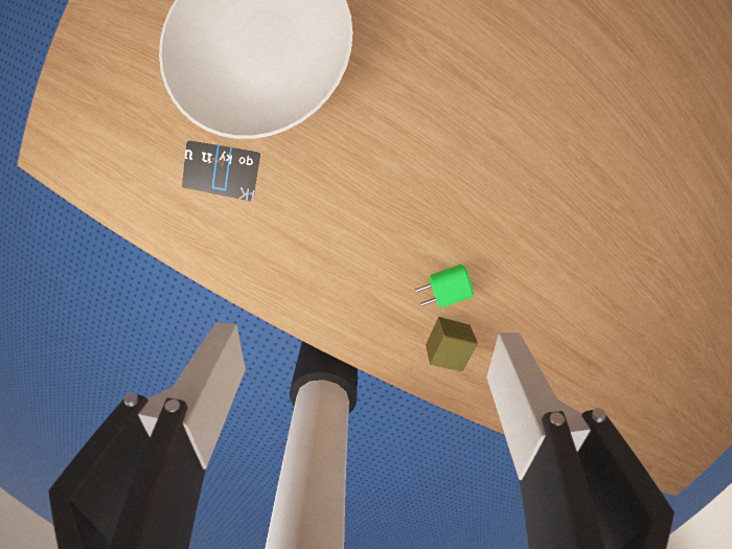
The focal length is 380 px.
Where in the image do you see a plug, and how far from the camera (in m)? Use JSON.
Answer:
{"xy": [449, 287], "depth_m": 0.405}

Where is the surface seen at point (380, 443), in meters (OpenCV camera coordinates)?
(0.061, 0.730, 1.537)

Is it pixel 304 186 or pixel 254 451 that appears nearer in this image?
pixel 304 186

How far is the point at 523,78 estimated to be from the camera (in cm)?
33.5

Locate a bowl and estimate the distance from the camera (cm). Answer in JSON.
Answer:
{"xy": [254, 58], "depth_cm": 32.5}

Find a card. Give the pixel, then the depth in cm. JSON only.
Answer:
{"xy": [221, 169], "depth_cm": 37.6}

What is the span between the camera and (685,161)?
1.180ft

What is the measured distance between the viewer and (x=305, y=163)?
1.233ft

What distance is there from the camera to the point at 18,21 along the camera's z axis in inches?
30.19

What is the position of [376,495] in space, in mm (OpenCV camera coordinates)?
(56, 1118, 1715)

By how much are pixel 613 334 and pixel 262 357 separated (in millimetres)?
1161

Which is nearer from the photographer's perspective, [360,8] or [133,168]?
[360,8]

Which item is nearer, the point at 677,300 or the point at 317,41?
the point at 317,41

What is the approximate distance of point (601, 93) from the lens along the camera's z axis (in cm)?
33.5

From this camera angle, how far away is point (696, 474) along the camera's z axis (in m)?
0.688

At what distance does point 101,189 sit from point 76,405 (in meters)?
1.828

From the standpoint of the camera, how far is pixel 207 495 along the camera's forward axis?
5.817 feet

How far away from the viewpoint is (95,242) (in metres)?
1.148

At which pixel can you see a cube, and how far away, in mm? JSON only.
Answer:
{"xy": [451, 344], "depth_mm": 416}

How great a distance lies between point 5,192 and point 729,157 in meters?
2.127

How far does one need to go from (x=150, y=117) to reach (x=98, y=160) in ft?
0.301
